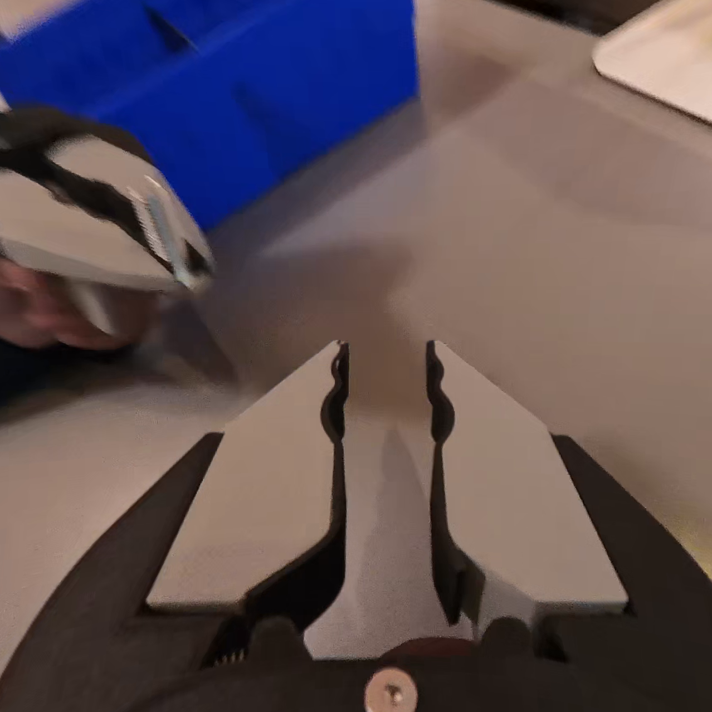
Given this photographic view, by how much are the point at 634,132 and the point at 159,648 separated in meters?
0.350

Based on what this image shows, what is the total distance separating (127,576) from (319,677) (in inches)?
1.35

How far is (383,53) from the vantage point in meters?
0.333

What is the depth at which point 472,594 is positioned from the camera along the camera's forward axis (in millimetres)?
67

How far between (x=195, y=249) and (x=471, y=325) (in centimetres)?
14.3

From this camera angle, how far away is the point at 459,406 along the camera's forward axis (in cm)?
10.1

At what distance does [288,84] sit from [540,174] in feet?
0.573

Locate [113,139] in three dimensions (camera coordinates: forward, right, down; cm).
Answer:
(21.7, -10.6, -9.5)

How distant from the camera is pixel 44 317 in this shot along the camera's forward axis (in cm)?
23.8

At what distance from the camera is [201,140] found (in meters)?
0.309

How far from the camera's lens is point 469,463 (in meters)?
0.084

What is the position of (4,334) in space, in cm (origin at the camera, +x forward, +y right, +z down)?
(27.1, -19.6, -1.0)

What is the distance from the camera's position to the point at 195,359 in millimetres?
292

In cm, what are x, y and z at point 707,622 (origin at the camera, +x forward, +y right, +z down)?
(5.5, 4.8, 3.6)

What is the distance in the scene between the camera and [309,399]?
10.6 centimetres

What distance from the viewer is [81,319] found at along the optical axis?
23.9 centimetres
